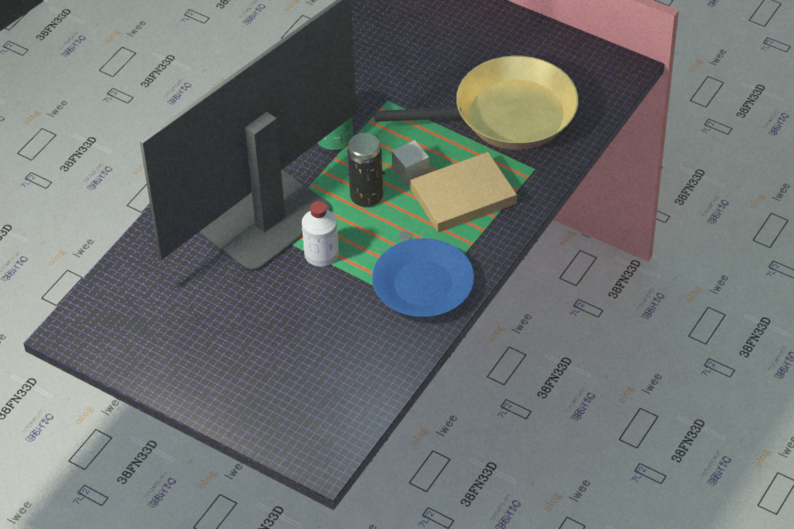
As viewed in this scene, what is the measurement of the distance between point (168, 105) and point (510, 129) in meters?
1.214

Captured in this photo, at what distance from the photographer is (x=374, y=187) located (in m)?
4.105

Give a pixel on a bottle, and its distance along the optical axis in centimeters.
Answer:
[320, 235], 398.9 centimeters

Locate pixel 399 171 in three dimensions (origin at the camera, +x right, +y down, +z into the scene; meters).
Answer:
(0.004, -0.180, 4.184)

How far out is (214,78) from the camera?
5.254 m

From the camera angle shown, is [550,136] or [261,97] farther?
[550,136]

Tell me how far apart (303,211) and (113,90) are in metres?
1.253

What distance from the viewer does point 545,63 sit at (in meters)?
4.329

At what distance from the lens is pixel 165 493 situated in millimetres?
4481

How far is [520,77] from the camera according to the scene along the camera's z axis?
4.354m

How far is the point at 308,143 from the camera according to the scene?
4.097 meters

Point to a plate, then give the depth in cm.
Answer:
(423, 277), 402.9 cm

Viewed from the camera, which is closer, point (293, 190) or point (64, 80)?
point (293, 190)

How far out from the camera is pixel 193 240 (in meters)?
4.105

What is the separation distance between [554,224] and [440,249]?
3.015ft

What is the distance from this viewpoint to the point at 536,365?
15.332 ft

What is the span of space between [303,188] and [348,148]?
158 millimetres

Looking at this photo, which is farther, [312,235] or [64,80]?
[64,80]

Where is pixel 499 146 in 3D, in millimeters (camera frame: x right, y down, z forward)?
(200, -231, 4240)
